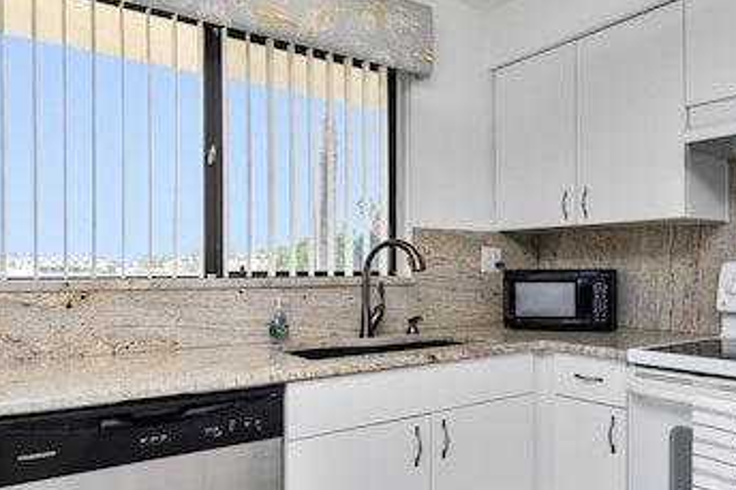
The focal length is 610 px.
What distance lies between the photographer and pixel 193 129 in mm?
2418

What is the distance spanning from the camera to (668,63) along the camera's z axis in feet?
7.07

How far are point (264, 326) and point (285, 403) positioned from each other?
2.35 ft

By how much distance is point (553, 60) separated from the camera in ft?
8.85

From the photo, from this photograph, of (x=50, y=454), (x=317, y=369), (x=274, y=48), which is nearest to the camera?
(x=50, y=454)

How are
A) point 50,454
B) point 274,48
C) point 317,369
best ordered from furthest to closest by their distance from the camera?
point 274,48
point 317,369
point 50,454

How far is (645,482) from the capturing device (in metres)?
1.79

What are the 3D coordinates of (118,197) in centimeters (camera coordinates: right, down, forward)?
(-80, -15, 227)

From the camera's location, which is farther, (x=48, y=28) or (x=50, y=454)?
(x=48, y=28)

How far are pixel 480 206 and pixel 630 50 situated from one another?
1028 millimetres

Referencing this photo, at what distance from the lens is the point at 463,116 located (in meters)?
3.00

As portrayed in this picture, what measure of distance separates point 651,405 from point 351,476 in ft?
3.15

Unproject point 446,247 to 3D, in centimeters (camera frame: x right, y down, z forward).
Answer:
(39, 1, 291)

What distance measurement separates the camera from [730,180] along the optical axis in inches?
87.8

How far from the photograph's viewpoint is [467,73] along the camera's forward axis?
9.94 ft

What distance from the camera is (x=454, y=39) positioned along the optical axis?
299 centimetres

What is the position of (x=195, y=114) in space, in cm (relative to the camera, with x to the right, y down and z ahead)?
(-60, -47, 243)

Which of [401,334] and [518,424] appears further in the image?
[401,334]

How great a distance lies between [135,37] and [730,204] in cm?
227

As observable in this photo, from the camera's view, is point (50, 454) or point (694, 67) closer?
point (50, 454)

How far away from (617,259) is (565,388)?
0.85 meters

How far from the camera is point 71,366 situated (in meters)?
1.94

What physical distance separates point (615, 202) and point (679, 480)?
1.12 metres
